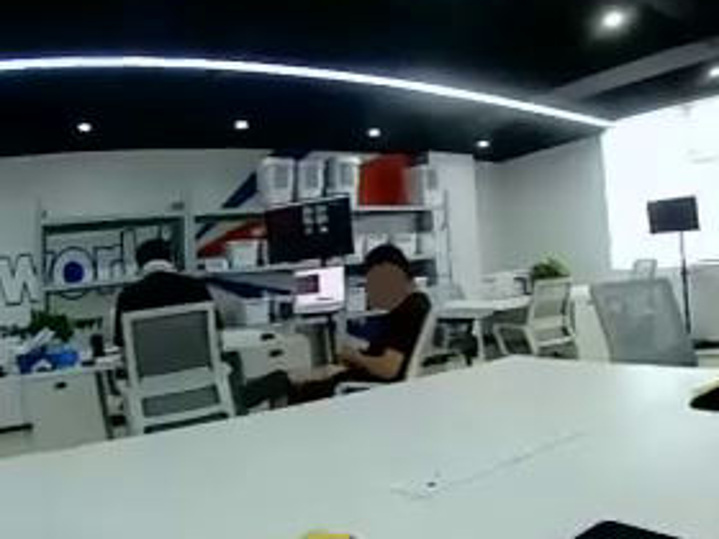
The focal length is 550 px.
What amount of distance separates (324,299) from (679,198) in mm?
3431

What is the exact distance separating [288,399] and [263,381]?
0.184 metres

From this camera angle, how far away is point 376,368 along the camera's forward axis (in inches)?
89.14

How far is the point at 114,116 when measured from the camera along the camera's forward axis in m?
4.725

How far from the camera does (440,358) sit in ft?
13.937

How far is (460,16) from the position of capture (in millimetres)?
3470

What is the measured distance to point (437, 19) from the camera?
138.70 inches

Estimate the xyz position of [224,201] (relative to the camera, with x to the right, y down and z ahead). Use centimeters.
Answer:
(-141.6, -67.7, 542.9)

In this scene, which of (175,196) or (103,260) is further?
(175,196)

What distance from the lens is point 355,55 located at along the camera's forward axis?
13.391 ft

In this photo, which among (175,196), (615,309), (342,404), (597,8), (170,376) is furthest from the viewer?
(175,196)

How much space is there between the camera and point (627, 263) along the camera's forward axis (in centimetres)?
528.7

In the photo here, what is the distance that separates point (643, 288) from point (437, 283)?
13.117 feet

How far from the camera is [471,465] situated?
2.151 feet

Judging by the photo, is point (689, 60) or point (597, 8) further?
point (689, 60)

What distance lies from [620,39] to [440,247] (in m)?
3.067

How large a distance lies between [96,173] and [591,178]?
521.6cm

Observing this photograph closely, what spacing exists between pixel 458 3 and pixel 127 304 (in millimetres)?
2720

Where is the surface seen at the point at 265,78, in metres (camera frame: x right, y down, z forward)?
(-0.915, -1.644, 4.557)

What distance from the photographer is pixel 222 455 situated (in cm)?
82.7

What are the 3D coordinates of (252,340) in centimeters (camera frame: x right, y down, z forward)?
(-60.3, 37.5, 294.8)

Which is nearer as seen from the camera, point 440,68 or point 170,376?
point 170,376

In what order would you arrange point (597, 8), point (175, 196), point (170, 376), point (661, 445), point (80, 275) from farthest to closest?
point (175, 196), point (80, 275), point (597, 8), point (170, 376), point (661, 445)
